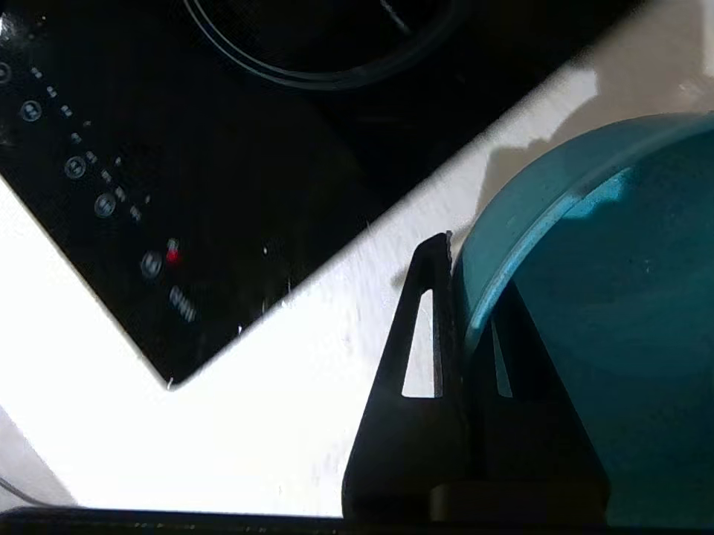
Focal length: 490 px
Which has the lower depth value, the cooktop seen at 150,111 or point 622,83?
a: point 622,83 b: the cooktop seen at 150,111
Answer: a
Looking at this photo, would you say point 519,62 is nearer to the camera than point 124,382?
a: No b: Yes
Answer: b
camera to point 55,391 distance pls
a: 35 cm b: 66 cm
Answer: a
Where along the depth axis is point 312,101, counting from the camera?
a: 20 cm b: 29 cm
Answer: b
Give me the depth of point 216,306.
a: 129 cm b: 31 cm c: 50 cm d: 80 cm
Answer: b
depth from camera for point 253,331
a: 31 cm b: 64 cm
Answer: a
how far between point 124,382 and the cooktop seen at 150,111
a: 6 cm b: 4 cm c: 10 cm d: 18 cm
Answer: d
